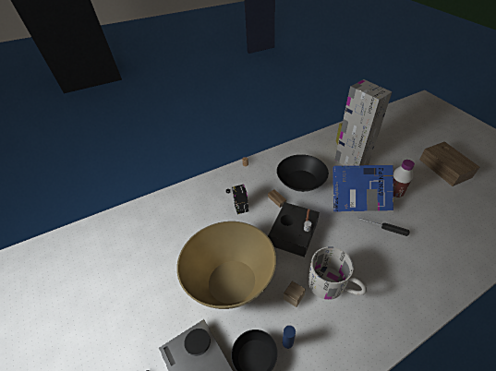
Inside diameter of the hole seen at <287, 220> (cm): 4
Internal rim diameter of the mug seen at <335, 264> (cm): 8
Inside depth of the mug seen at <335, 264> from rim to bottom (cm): 8
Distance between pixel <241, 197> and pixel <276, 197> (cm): 11
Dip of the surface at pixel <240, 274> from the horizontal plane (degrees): 0
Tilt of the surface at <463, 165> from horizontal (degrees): 0
